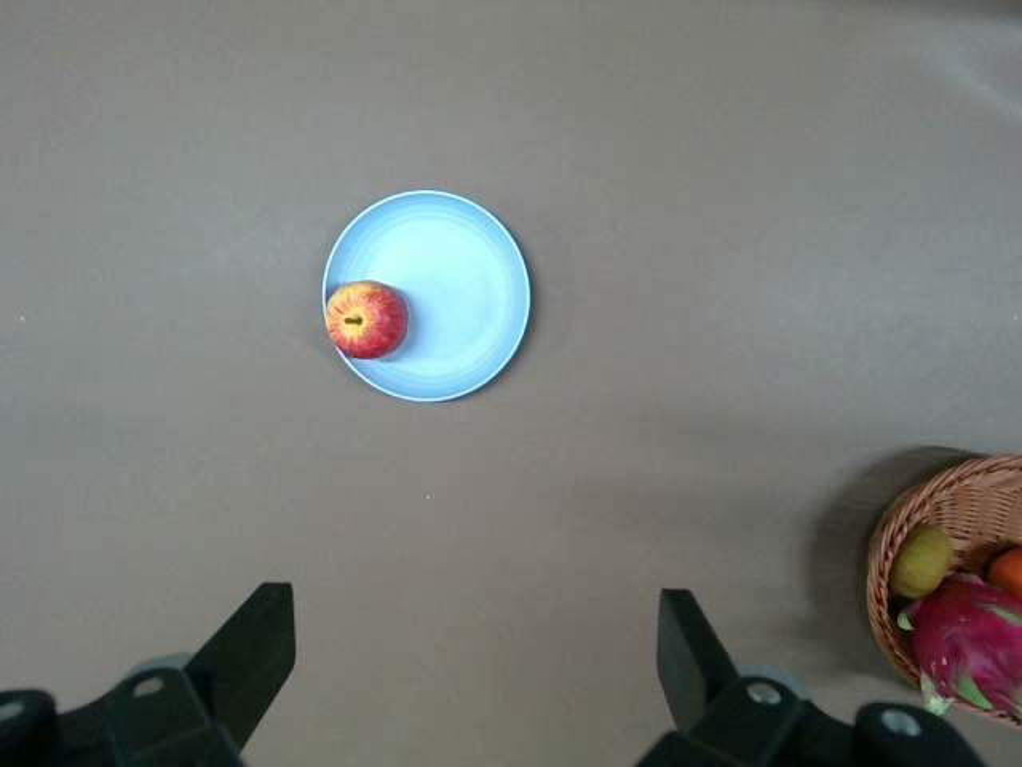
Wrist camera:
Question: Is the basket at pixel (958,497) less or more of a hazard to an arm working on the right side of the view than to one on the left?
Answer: more

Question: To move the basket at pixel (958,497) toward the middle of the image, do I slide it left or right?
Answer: left

